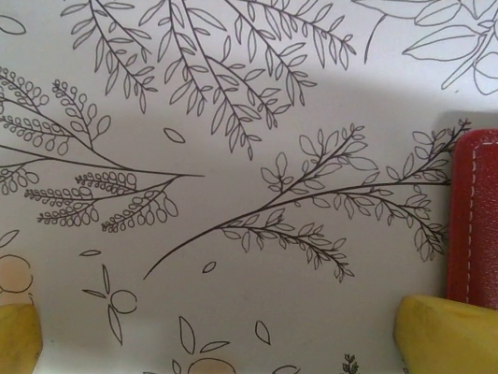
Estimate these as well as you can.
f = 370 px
**Which way is the red card holder at (476, 263), left or right of the gripper jaws?**
Looks like right.

